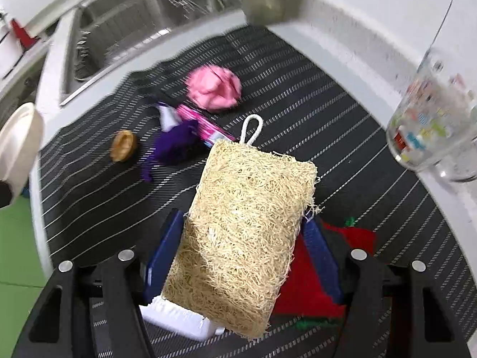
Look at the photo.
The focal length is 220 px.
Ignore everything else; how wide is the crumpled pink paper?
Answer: 0.059 m
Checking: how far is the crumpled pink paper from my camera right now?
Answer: 0.216 m
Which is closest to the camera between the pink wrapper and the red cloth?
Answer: The red cloth
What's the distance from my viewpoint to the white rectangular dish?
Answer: 0.126 m
